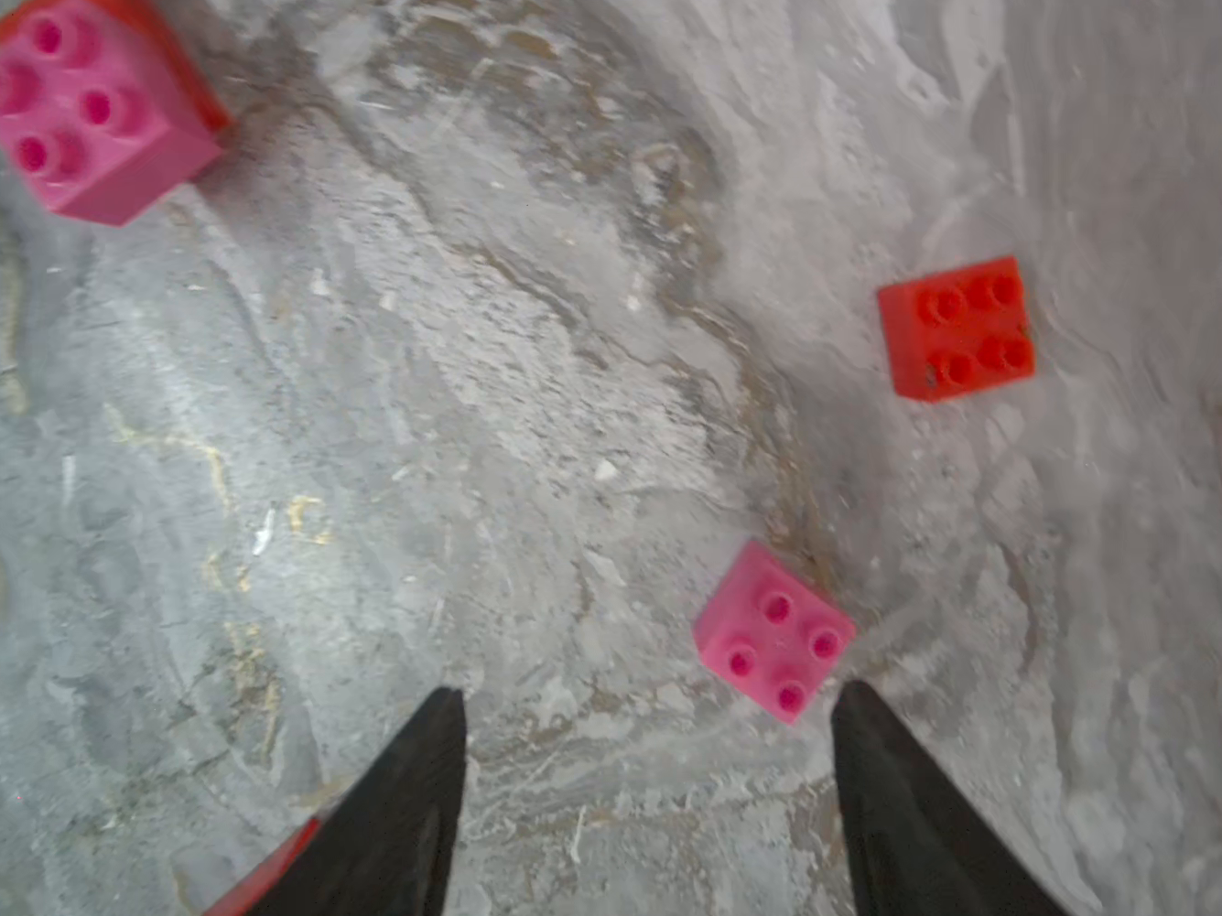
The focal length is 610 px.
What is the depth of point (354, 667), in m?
0.18
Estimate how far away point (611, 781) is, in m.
0.19
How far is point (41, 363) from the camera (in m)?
0.17
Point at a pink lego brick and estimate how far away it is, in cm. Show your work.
Pixel: (773, 637)
Opposite edges: (733, 684), (804, 585)
Size in pixels = √((804 − 733)² + (684 − 585)²) = 122 px
Real size ≈ 3.1 cm
Distance = focal length × real size ÷ size in pixels = 610 × 3.1 ÷ 122 = 15.5 cm
